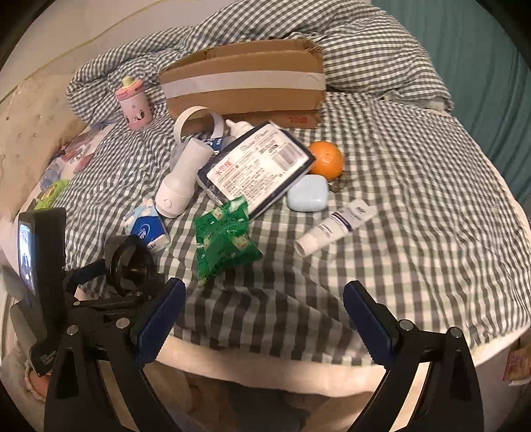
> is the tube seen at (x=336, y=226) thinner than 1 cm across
no
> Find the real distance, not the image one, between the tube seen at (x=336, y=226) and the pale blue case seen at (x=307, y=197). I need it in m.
Straight line: 0.046 m.
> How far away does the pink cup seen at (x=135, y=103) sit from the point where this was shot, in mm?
Around 391 mm.
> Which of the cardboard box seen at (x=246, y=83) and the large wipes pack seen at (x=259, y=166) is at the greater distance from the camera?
The cardboard box sits farther back.
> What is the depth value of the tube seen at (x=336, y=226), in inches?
About 8.1 in from the camera.
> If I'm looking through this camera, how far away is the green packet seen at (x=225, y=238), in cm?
17.7 cm or so.
